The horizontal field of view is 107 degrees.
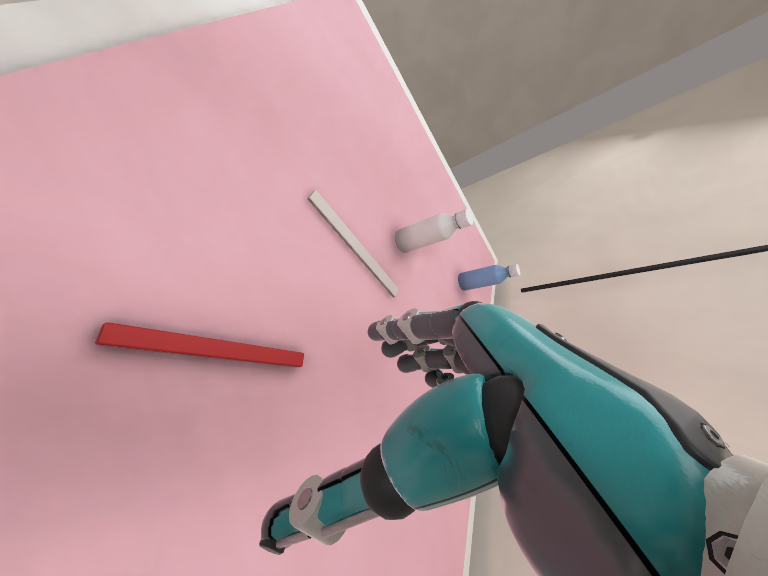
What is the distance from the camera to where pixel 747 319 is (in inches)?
21.22

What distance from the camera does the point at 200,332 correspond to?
243 mm

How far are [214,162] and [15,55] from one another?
0.126 m

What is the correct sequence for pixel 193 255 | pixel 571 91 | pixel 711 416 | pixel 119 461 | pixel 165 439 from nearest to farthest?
pixel 119 461, pixel 165 439, pixel 193 255, pixel 711 416, pixel 571 91

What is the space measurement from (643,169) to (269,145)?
1.176m

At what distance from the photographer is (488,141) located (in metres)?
2.720

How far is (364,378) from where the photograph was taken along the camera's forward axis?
1.245 ft

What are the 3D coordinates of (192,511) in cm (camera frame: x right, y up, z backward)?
(-14.6, -17.0, -21.6)

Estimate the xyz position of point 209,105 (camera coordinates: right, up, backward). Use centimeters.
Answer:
(-17.6, 18.4, -28.7)

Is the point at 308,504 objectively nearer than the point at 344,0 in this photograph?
Yes

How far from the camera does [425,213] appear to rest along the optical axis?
608 mm

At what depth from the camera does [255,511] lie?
0.249 m

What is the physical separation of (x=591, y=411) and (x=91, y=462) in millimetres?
275

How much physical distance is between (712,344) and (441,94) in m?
2.732

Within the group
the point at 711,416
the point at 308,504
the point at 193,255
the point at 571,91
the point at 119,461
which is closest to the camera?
the point at 308,504

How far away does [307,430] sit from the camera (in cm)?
30.2

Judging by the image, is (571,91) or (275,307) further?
(571,91)

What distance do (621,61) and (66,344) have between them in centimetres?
317.4

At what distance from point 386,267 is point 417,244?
6.7cm

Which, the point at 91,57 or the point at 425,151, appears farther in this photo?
the point at 425,151

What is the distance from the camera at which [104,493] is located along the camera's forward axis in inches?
7.24

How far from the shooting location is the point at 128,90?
236 millimetres

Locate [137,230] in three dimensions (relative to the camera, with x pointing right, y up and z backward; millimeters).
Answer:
(-193, 45, -223)
